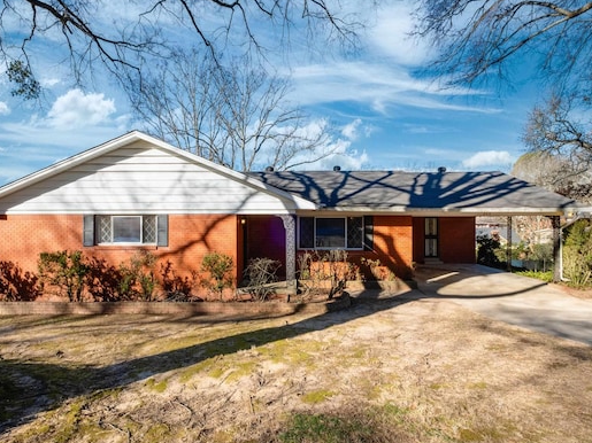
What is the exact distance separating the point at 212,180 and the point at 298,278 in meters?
4.61

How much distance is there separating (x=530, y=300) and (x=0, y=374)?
12401 millimetres

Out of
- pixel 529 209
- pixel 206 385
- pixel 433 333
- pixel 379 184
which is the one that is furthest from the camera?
pixel 379 184

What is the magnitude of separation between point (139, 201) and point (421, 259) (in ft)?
44.0

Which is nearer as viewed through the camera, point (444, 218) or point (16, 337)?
point (16, 337)

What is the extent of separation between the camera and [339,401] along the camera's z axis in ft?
15.4

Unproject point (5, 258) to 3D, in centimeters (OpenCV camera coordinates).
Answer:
(-836, 107, 1061)

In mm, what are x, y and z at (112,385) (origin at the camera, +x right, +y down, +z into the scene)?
(-2592, 2307, 5256)

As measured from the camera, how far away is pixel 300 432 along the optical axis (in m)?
3.94

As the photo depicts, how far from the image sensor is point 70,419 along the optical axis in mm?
4275

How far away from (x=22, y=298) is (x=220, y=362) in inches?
319

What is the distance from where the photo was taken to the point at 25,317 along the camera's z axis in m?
9.48

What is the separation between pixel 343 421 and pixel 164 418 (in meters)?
2.02

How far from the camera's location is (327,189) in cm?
1479

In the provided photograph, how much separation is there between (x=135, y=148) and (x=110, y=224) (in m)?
2.33

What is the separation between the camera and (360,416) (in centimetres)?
430

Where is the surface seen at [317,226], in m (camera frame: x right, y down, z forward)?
(0.80, 0.19, 13.85)

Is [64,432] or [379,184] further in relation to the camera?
[379,184]

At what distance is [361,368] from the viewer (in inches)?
226

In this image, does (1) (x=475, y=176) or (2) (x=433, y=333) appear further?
(1) (x=475, y=176)

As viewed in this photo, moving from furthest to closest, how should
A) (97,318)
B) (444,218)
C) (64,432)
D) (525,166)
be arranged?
(525,166), (444,218), (97,318), (64,432)

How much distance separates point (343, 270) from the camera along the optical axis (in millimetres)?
12841

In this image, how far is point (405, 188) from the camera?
15.3 m
